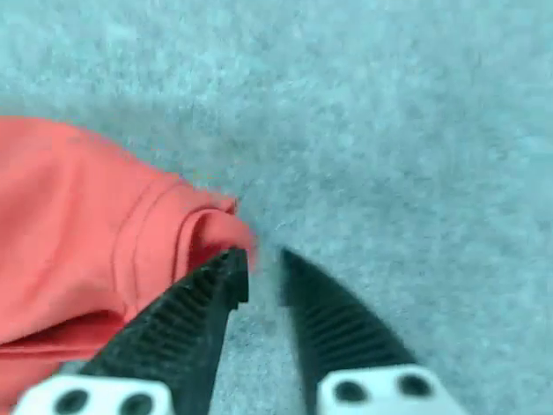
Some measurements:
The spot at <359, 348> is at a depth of 9 cm.
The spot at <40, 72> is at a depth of 21 cm.
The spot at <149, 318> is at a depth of 10 cm.
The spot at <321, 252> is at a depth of 23 cm.
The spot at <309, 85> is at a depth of 23 cm.
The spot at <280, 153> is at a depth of 23 cm.
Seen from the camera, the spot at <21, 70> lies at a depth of 21 cm.
